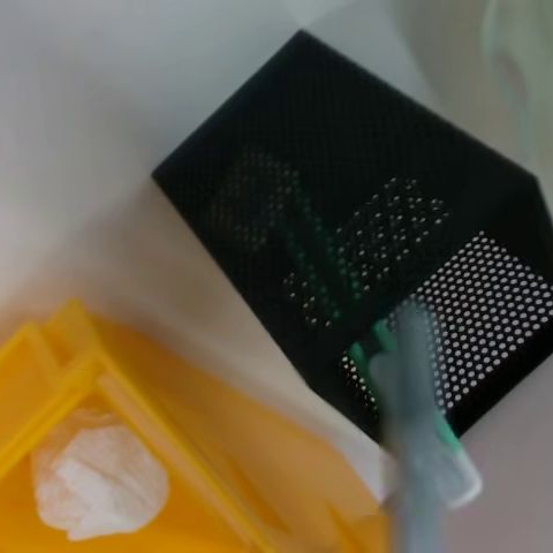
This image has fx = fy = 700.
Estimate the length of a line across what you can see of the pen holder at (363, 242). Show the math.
Physical size ≈ 12.9 cm
Edge pixels: (243, 85), (515, 384)
Size in pixels = √((515 − 243)² + (384 − 85)²) = 404 px
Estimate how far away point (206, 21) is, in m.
0.216
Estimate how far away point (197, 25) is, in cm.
21.5
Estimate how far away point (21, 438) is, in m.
0.192
